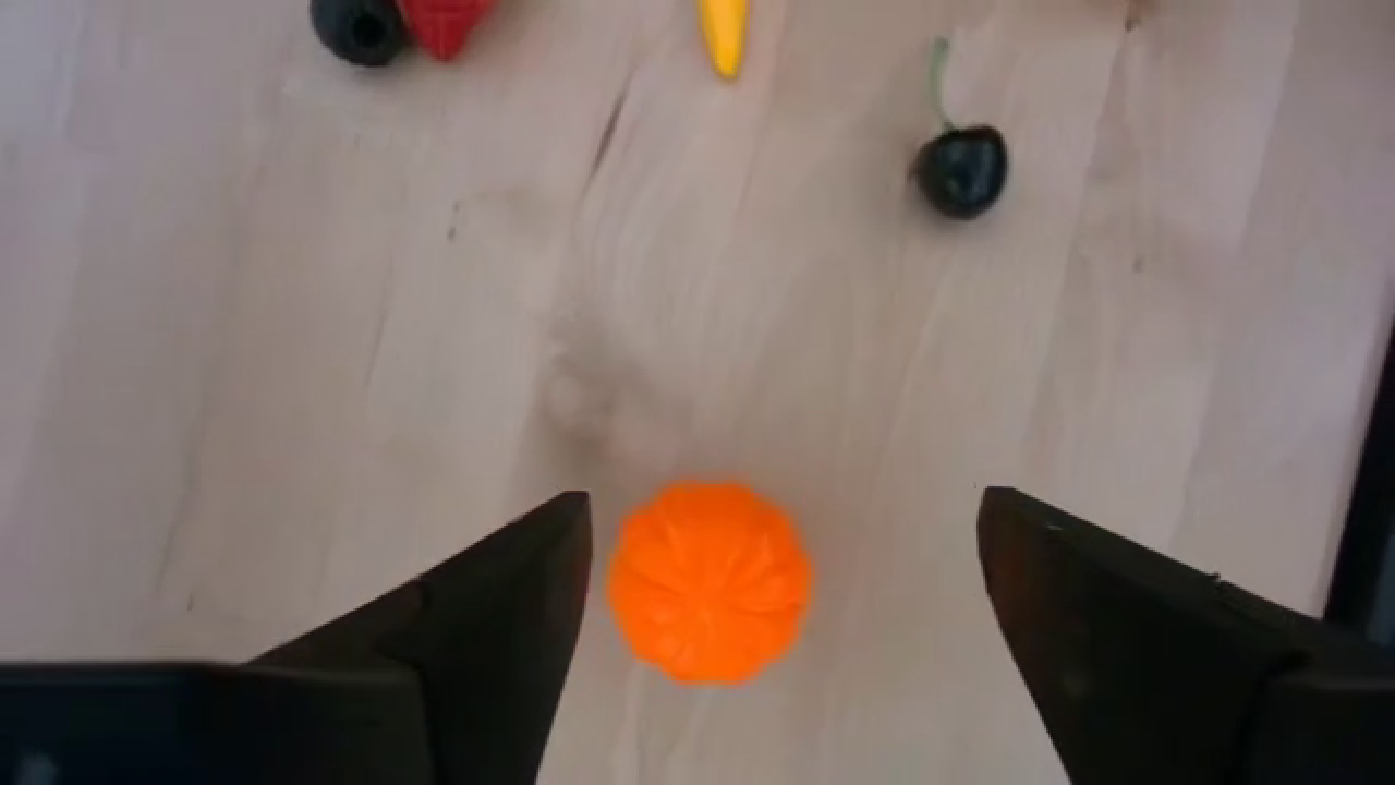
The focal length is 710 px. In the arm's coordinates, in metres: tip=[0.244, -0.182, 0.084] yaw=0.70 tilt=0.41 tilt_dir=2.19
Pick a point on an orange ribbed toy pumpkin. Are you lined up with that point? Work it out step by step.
Orange ribbed toy pumpkin: pixel (709, 568)
Where the gripper would land: (734, 489)
Gap right in the picture ≈ -0.008 m
Gap up in the picture ≈ -0.018 m
Picture right, in the arm's axes = (cos(yaw), sin(yaw)) = (cos(0.70), sin(0.70)) = (0.765, 0.644)
Picture up, in the arm's axes = (-sin(yaw), cos(yaw)) = (-0.644, 0.765)
Move = gap right * picture right + gap up * picture up = -0.008 * (0.765, 0.644) + (-0.018) * (-0.644, 0.765) = (0.005, -0.019) m
New position = tip + move = (0.244, -0.182) + (0.005, -0.019) = (0.249, -0.201) m
Length of the move = sqrt(0.005^2 + (-0.019)^2) = 0.01965 m
Lined up (within 0.02 m)? 0.01965 < 0.02, so yes
